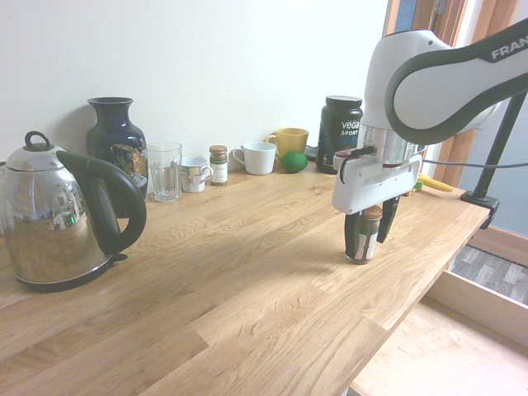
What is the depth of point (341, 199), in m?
0.484
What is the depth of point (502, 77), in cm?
30.3
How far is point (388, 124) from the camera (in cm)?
46.6
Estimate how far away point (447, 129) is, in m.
0.344
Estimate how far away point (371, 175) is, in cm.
49.4
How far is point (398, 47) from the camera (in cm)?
43.2
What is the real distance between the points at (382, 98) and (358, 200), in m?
0.152
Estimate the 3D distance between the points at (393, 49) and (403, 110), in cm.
13.0
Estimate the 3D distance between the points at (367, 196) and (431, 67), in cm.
21.4
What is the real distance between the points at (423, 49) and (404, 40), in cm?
2.7
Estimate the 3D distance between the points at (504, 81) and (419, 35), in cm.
16.1
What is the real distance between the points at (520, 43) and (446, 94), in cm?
6.8
